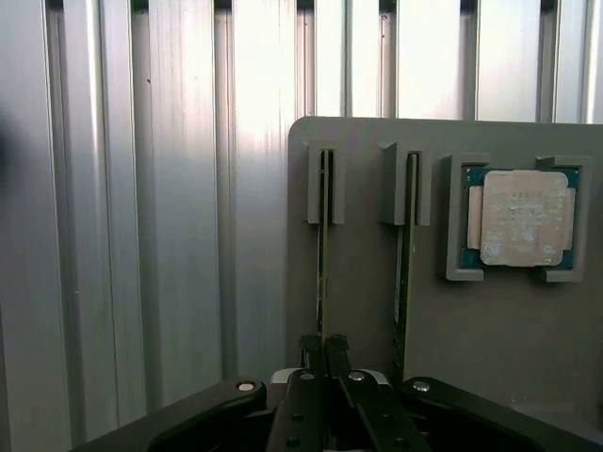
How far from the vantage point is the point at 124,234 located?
0.185 metres

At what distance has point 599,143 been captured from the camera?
0.179 m

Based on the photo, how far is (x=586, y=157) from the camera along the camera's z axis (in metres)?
0.167

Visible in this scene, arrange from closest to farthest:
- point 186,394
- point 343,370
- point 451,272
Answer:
point 343,370
point 451,272
point 186,394

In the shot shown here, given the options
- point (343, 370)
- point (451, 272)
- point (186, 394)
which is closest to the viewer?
point (343, 370)

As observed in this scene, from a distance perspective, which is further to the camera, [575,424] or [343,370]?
[575,424]

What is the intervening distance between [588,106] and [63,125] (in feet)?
0.857

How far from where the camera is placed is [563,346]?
185 mm

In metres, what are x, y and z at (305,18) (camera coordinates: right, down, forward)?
(0.003, -0.106, 0.183)

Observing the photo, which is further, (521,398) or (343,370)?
(521,398)

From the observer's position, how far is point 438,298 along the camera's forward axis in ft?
0.596

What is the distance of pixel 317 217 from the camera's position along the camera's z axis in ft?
0.513

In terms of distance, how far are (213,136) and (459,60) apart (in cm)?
12.7

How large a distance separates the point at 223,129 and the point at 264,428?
5.41 inches

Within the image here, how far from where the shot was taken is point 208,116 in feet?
0.596

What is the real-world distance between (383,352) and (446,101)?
128mm

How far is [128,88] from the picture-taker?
18.0 cm

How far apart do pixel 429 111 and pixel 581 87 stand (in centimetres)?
7.9

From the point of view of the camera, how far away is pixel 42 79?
0.585ft

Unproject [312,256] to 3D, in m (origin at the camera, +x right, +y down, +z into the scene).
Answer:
(0.006, 0.013, 0.181)

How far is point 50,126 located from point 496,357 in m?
0.249

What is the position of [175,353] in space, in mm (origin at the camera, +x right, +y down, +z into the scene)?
(-64, 63, 189)

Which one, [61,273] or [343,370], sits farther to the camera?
[61,273]
